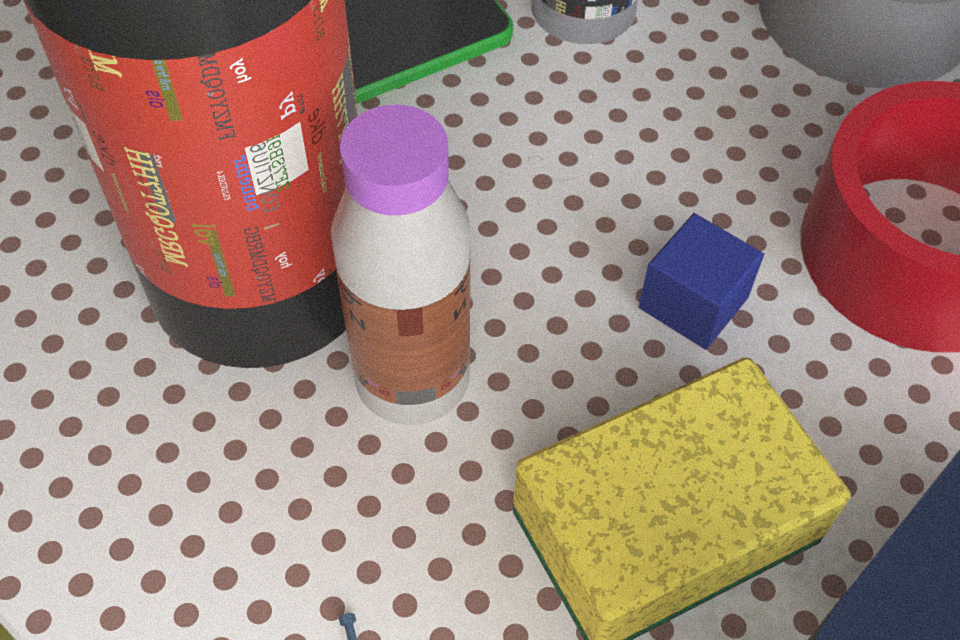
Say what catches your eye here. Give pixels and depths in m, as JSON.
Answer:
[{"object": "sponge", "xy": [675, 502], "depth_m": 0.356}, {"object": "bottle", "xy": [403, 266], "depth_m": 0.335}]

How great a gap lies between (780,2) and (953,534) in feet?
1.341

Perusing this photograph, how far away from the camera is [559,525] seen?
35.1 cm

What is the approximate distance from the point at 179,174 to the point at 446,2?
0.744 ft

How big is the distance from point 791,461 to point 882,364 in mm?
87

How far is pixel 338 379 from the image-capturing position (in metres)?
0.423

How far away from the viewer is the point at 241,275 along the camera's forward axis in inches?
14.79

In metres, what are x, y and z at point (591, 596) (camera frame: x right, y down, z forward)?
(0.033, 0.082, 0.341)

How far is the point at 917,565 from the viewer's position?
0.153 m

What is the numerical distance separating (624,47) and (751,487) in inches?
9.39

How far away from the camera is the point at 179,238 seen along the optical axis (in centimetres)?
36.0

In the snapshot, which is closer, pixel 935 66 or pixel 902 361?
pixel 902 361

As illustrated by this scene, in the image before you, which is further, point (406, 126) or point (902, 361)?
point (902, 361)

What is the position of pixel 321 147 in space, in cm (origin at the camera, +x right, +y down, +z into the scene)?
(-4.9, -5.3, 35.1)

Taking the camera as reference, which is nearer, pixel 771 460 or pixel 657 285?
pixel 771 460

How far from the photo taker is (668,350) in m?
0.431

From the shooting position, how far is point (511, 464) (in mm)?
404

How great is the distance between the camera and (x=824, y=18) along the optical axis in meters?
0.489
